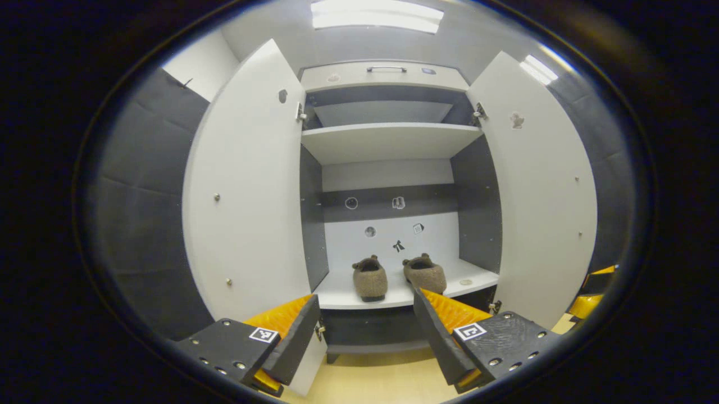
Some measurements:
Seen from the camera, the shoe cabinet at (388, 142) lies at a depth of 50.3 centimeters.
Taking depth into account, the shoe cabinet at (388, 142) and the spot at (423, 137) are 10.8 centimeters apart.
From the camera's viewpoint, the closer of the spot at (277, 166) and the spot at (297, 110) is the spot at (277, 166).
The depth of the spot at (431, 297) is 12.2 centimeters.
